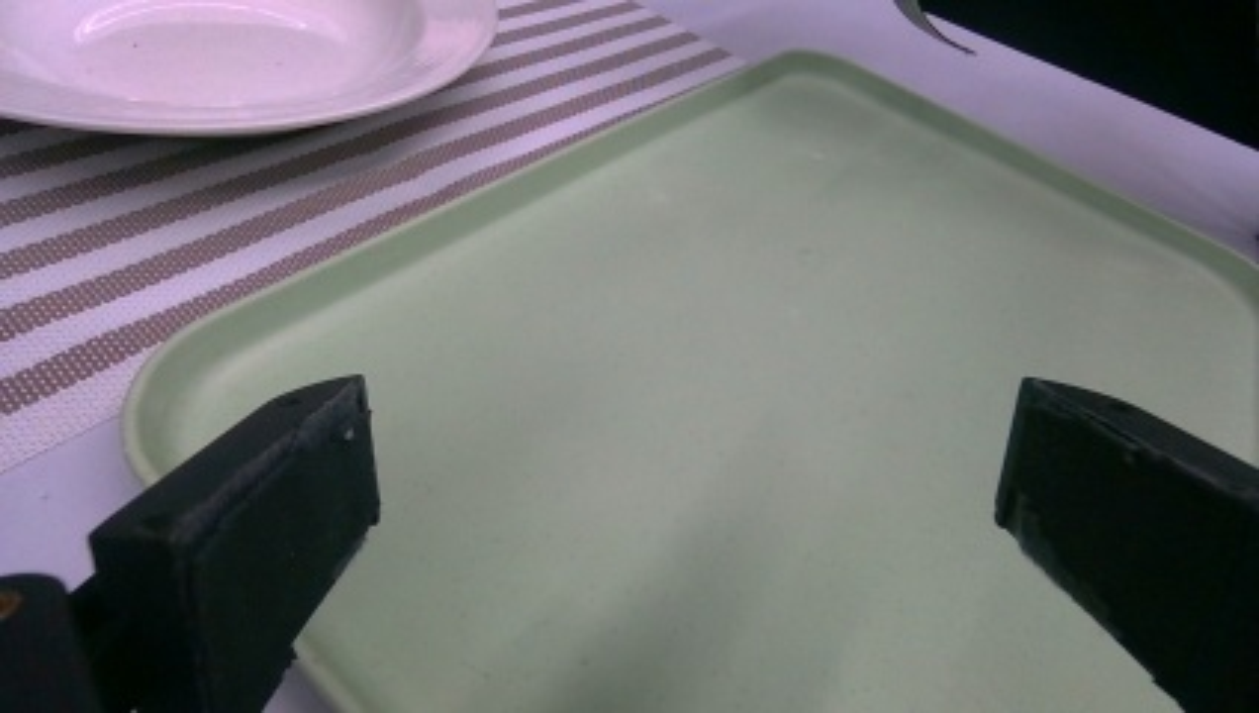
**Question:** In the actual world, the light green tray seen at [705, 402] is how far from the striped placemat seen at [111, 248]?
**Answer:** Roughly 18.1 centimeters

